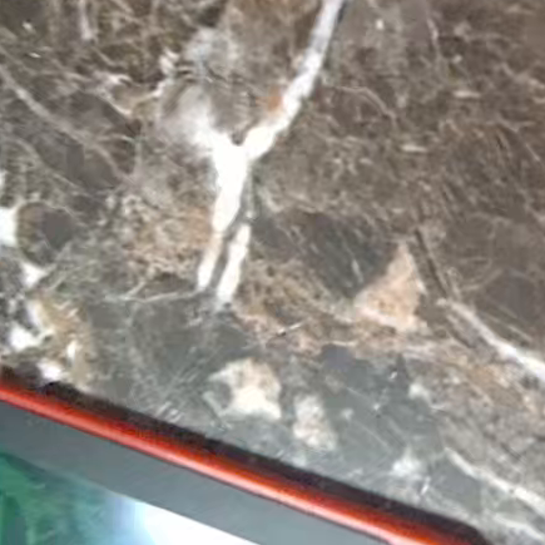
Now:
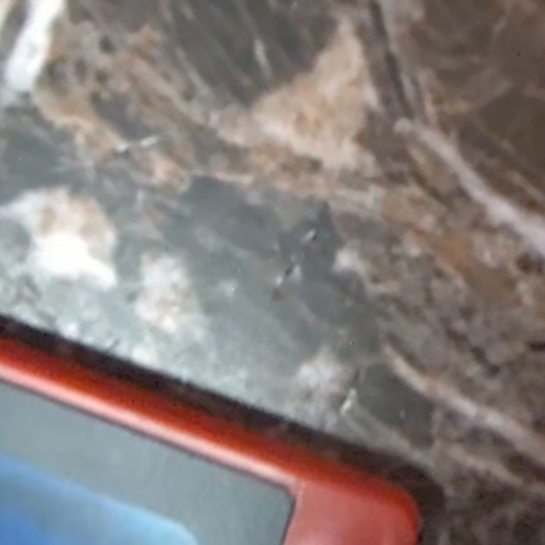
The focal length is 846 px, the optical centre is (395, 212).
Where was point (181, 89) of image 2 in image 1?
[312, 293]
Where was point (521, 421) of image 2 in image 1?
[539, 492]
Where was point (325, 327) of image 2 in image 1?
[406, 435]
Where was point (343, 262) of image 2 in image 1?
[414, 391]
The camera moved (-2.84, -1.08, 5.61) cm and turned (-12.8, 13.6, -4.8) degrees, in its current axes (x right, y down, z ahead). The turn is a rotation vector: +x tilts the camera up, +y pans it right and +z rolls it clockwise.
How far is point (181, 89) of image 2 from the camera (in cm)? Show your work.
Match in image 1: (312, 293)
Lens distortion: small, but non-square pixels can throw off triangulation
Depth ≈ 9.6 cm
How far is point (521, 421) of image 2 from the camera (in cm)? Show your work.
Match in image 1: (539, 492)
Lens distortion: small, but non-square pixels can throw off triangulation
Depth ≈ 10.0 cm
